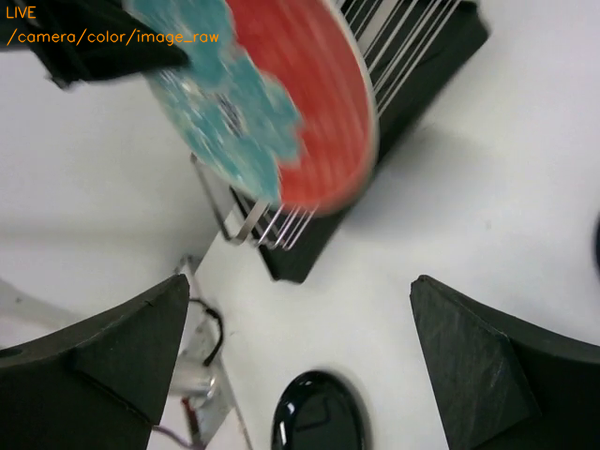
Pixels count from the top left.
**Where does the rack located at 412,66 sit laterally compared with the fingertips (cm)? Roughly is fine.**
right 13 cm

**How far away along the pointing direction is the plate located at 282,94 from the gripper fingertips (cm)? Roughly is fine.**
17 cm

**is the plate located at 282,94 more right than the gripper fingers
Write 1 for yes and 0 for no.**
0

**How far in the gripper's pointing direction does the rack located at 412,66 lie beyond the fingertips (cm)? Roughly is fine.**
36 cm

